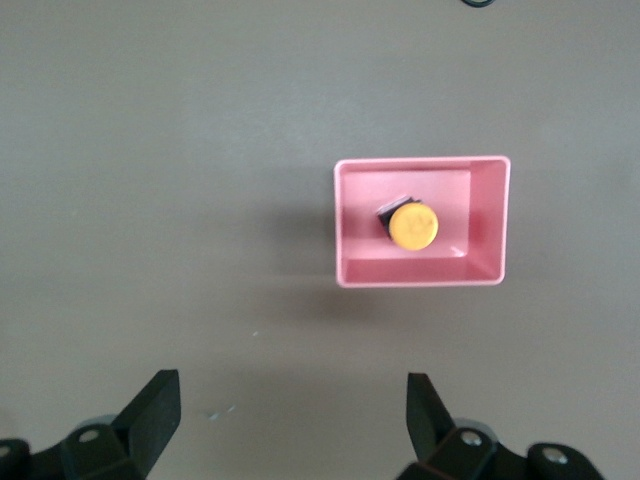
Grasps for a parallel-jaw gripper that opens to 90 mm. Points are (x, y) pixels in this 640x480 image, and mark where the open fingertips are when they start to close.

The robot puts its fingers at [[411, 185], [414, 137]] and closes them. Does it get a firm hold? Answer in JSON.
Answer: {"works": true}

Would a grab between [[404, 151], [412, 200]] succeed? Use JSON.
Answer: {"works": false, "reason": "blocked"}

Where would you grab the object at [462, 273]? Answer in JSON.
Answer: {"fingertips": [[396, 295], [401, 252]]}

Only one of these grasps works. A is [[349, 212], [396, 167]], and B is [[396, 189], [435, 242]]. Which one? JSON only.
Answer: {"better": "B", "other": "misses"}

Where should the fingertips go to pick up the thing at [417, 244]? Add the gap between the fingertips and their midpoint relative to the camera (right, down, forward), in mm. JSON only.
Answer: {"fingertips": [[387, 250], [426, 193]], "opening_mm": 61, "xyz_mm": [75, -17, 345]}

